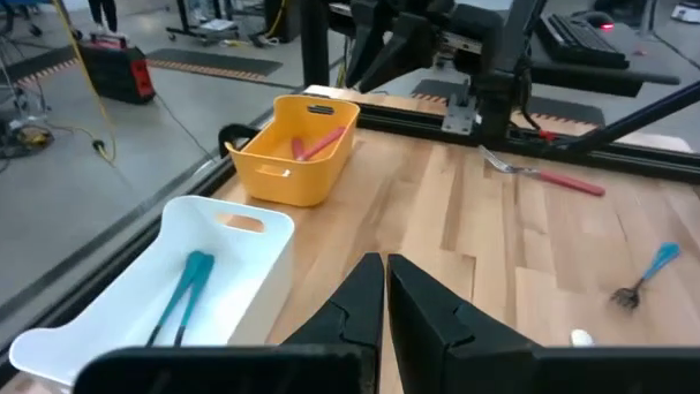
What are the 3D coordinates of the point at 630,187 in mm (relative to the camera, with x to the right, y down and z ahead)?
(428, -15, 564)

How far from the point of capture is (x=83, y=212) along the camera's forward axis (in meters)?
1.80

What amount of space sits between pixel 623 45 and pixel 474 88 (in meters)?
0.60

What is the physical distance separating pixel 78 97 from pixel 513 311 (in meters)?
3.48

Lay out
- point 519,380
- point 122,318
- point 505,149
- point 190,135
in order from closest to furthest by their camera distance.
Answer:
point 519,380
point 122,318
point 505,149
point 190,135

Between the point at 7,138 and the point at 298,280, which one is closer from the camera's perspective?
the point at 298,280

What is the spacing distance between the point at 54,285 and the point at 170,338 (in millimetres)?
1495

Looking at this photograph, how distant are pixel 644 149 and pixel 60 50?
4619 mm

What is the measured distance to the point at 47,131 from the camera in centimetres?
237.3

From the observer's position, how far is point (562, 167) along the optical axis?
60.3cm

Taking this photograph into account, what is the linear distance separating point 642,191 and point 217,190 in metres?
0.63

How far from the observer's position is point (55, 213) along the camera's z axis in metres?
1.78

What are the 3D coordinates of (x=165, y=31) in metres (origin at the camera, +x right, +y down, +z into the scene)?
(-2.153, -1.931, 4.359)

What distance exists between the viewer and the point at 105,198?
1884mm

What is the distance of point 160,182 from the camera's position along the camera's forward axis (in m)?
2.02

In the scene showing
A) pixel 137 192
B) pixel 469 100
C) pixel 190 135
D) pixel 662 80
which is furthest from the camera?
pixel 190 135

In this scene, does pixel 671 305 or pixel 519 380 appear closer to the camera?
pixel 519 380

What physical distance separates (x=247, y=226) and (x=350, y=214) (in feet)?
0.49

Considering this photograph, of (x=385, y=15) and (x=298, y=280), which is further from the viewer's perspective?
(x=298, y=280)

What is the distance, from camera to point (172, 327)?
1.119 ft

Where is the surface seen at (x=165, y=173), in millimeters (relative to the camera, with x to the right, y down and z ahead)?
(-1031, -132, 2083)

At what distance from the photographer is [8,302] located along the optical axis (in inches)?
53.76

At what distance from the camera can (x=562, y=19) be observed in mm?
1114
